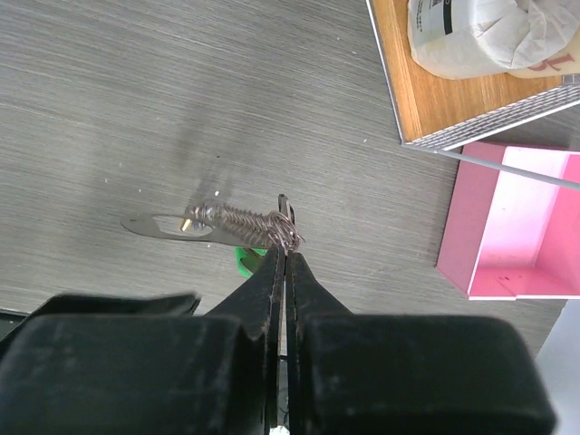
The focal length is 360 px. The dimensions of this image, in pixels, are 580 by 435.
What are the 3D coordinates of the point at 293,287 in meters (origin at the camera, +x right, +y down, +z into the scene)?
(0.000, 0.020, 0.101)

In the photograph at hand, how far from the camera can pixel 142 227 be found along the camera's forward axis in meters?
0.39

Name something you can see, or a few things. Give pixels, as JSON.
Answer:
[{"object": "keyring", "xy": [245, 220]}]

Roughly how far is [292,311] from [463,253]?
0.37 metres

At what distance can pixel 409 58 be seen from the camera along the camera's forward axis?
360 millimetres

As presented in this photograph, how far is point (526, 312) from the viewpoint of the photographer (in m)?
0.50

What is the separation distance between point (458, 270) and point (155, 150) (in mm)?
359

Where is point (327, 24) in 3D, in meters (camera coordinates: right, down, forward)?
(0.036, -0.192, 0.352)

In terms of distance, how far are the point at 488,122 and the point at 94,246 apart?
446mm

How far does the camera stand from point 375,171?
405mm

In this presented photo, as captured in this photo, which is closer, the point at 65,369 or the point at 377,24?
the point at 65,369

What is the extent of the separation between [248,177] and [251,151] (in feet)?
0.09

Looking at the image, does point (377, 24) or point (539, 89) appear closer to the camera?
point (377, 24)

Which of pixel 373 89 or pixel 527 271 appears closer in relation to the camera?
pixel 373 89

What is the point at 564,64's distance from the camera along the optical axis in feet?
1.00

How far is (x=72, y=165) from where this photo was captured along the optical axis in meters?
0.36

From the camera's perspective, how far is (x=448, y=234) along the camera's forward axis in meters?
0.43

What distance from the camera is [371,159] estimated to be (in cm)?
40.0
